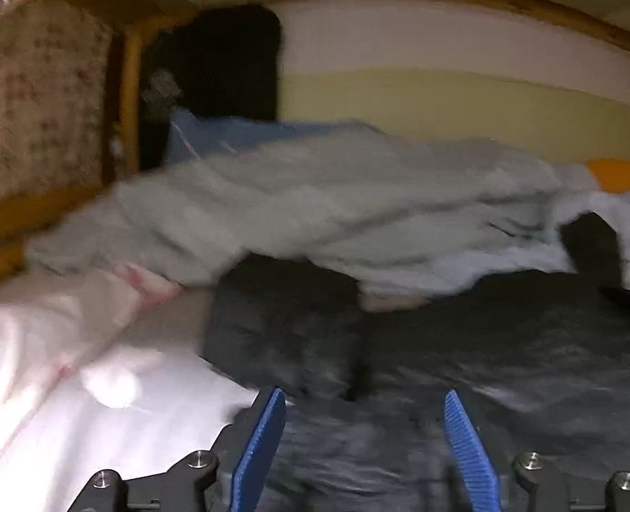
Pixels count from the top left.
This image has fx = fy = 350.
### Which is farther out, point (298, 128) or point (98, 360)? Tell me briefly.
It's point (298, 128).

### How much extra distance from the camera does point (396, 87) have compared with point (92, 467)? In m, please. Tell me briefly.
It's 0.816 m farther away.

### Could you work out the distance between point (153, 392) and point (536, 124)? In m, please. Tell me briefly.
Straight line: 1.299 m.

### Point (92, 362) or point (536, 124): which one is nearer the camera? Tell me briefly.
Point (92, 362), it seems.

